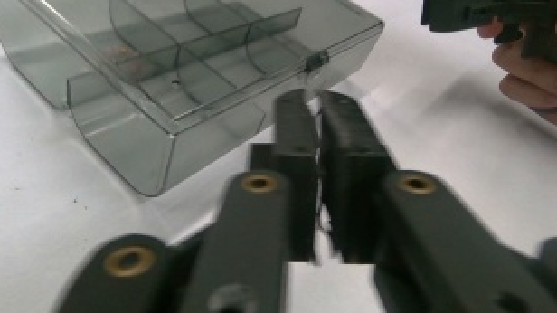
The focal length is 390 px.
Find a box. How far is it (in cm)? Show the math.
Pixel: (160, 38)
Opposite edges: (26, 78), (364, 58)
Span in the image = sqrt((364 - 26)^2 + (78 - 58)^2) = 339 px
Physical span ≈ 19.4 cm
Distance from the camera = focal length * physical span / span in the image = 390 * 19.4 / 339 = 22.3 cm
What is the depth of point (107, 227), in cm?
14.9
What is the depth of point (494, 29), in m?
0.272
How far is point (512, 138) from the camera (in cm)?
30.4
